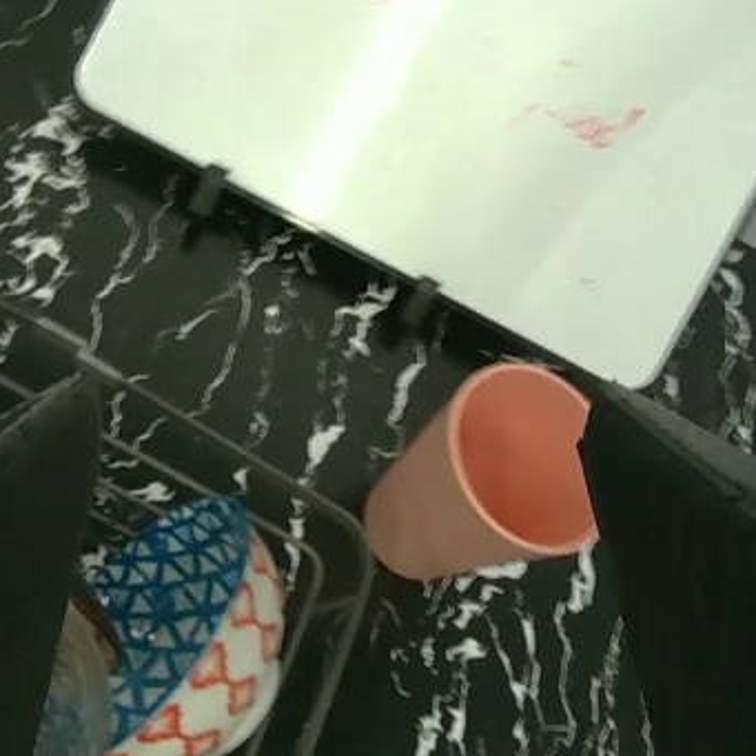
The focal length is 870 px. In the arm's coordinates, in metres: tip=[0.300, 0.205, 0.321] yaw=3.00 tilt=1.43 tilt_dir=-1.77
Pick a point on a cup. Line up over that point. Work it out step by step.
Cup: at (519, 422)
Going straight down, the gripper lands at: (142, 622)
Offset right in the picture ≈ 0.178 m
Offset up in the picture ≈ 0.108 m
Picture right, in the arm's axes = (cos(yaw), sin(yaw)) = (cos(3.00), sin(3.00)) = (-0.990, 0.141)
Picture up, in the arm's axes = (-sin(yaw), cos(yaw)) = (-0.141, -0.990)
Move = offset right · picture right + offset up · picture up = 0.178 · (-0.990, 0.141) + 0.108 · (-0.141, -0.990) = (-0.191, -0.082) m
New position = tip + move = (0.300, 0.205) + (-0.191, -0.082) = (0.109, 0.123) m
Length of the move = √((-0.191)² + (-0.082)²) = 0.208 m
Already lined up (within 0.02 m)? 0.208 ≥ 0.02, so no
